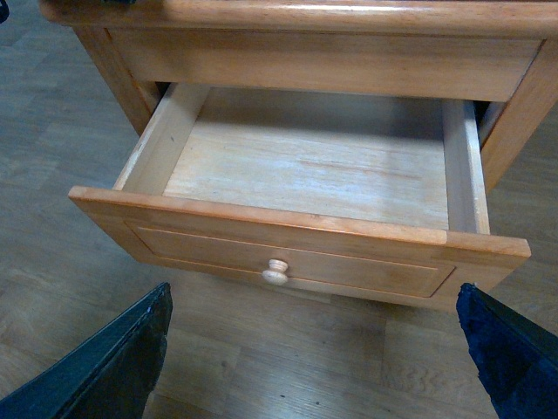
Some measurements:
point x=65, y=265 z distance from camera:
744 mm
measured distance point x=456, y=149 to point x=65, y=265:
773 mm
point x=500, y=245 camera range:
238 mm
point x=543, y=277 to point x=456, y=149 depth separation:
252 mm
point x=17, y=348 camera depth:
662 mm
point x=321, y=68 observed depth:
316 mm
sensor-to-point x=476, y=340 distance:
89 mm
